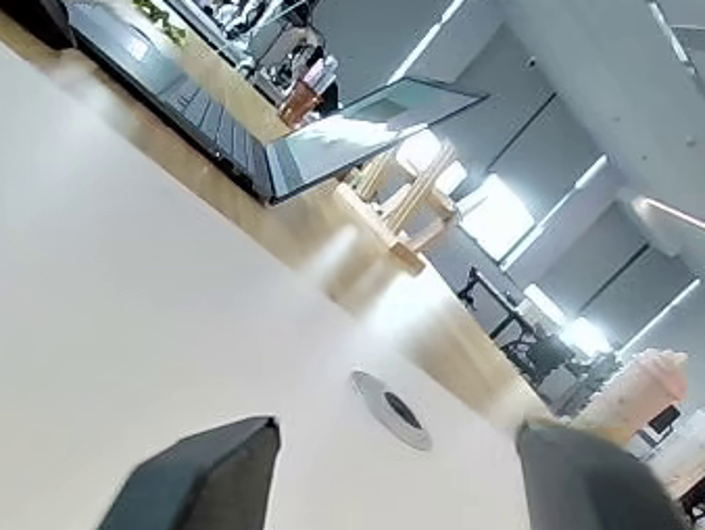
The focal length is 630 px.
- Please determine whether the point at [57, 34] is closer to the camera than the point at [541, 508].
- no
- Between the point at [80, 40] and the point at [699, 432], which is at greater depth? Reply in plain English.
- Looks like the point at [699, 432].
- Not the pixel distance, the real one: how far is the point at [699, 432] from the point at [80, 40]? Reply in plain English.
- Close to 0.694 m.
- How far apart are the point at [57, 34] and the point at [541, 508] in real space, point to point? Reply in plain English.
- They're about 0.495 m apart.
